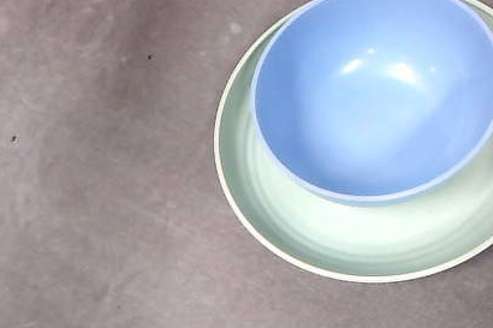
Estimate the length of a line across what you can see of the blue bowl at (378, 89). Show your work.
Physical span ≈ 13.3 cm
Edges: (293, 176), (463, 5)
Span in the image = √((463 - 293)² + (176 - 5)²) = 241 px
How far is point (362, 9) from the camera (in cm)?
33.8
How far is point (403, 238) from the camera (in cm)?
32.7
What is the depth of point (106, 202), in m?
0.383
